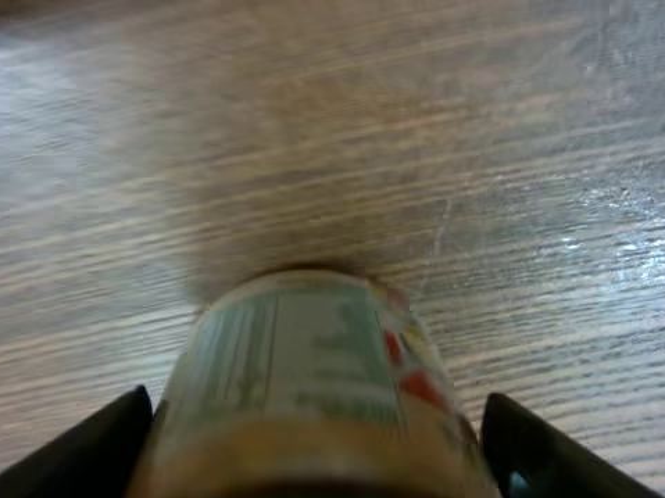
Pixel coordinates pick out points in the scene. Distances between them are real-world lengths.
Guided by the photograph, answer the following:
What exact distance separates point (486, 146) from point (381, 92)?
0.03 metres

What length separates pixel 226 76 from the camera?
3.58 inches

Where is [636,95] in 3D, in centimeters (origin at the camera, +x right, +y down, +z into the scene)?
(6.4, -3.2, 9.6)

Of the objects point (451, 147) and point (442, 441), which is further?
point (451, 147)

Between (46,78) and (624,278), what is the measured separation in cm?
14.1

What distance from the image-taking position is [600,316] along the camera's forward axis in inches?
4.72

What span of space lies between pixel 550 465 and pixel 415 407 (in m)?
0.02

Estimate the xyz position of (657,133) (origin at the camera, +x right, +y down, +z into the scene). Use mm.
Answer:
(71, -25, 100)

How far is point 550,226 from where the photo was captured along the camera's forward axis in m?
0.11

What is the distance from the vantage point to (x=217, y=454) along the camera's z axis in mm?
63

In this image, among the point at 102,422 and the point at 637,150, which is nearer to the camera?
the point at 102,422

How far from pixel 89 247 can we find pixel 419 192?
7.9 cm

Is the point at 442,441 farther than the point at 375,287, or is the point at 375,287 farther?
the point at 375,287

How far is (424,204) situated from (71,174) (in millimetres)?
80

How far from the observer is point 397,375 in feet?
0.26

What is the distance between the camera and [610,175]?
4.08 inches

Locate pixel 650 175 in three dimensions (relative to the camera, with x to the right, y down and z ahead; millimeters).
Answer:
(72, -17, 104)

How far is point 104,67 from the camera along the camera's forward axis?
0.292 feet

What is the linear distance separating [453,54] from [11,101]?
0.302 ft

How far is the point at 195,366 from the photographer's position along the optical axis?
0.09 metres

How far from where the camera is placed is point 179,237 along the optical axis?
0.346ft
